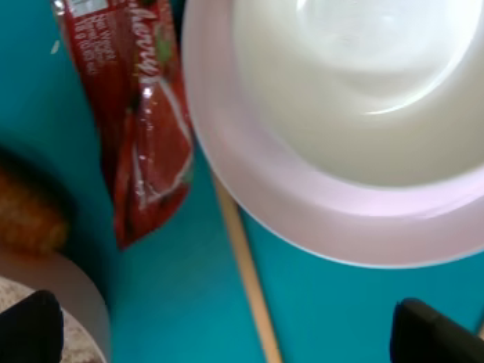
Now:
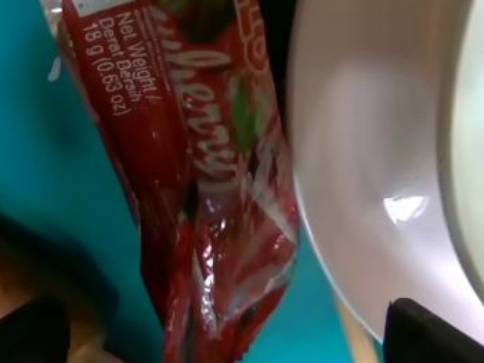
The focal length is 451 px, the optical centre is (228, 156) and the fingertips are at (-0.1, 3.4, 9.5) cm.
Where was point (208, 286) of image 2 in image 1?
[140, 163]
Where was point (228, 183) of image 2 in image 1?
[154, 78]
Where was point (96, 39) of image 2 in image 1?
[81, 30]
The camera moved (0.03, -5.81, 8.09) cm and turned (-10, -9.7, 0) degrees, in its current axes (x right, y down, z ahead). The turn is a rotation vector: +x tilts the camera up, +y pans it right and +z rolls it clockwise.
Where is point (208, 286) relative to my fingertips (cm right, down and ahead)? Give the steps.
Same point in image 1: (140, 163)
Lens distortion: small
With the camera's turn undone = (140, 163) rotated by (10, 9.7, 0) degrees = (217, 84)
Shift in y = 84 - 286 = -202 px
Pixels from centre = 84 - 156 = -72 px
Depth = (focal length × move down - pixels from centre × move ahead) / shift = (451 × (-5.81) - (-72) × 8.09) / (-202) = (-2620.31 - (-582.48)) / (-202) = -2037.83 / (-202) = 10.1 cm
Right of the camera = (x - centre x) × depth / focal length = (208 - 228) × 10.1 / 451 = -0.4 cm
Down from the camera = (y - centre y) × depth / focal length = (286 - 156) × 10.1 / 451 = 2.9 cm
From the fingertips = (right, down, depth) - fingertips = (-0.4, 2.9, 10.1) - (-0.1, 3.4, 9.5) = (-0.3, -0.5, 0.6) cm
Would closing now pinch that exact spot? maybe
